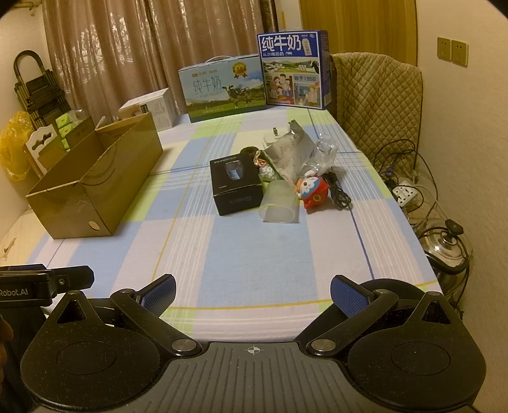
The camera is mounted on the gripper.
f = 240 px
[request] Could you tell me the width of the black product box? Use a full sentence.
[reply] The width across the black product box works out to 8.0 cm.
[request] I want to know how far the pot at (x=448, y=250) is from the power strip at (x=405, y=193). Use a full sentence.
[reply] The estimated distance from the power strip to the pot is 34.0 cm.
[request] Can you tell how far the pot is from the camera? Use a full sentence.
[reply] The distance between the lens and the pot is 43.5 cm.
